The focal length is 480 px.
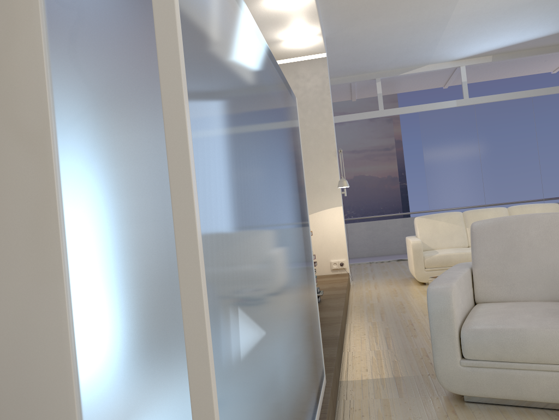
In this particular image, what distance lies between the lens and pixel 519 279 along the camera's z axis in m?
2.69

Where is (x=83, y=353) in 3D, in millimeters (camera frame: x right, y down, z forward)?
(-308, 225, 761)

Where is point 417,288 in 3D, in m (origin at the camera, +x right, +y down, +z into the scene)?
(1.65, 0.94, 5.81)

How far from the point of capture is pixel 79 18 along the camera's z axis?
765mm

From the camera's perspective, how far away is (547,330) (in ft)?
7.06

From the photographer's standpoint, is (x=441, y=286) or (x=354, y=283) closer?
(x=441, y=286)

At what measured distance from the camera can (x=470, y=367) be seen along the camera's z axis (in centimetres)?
232

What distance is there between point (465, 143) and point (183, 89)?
355 inches

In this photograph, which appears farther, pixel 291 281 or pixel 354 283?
pixel 354 283

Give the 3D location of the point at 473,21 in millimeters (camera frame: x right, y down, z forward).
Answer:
(2822, -2751, 7061)

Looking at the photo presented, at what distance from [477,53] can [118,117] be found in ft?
30.0

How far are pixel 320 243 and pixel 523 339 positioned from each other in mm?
4596

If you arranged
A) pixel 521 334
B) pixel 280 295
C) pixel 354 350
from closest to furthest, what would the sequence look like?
1. pixel 280 295
2. pixel 521 334
3. pixel 354 350

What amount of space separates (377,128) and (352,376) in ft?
44.6

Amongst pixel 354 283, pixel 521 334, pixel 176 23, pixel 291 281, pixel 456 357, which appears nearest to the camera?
pixel 176 23

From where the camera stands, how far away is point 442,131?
9.00 metres

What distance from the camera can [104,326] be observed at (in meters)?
0.76

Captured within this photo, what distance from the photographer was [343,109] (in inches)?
614

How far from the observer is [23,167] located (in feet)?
2.53

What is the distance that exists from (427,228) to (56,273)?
6256 mm

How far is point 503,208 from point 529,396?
4.77 m

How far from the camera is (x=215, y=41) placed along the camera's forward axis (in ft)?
3.14

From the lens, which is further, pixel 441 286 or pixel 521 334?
pixel 441 286
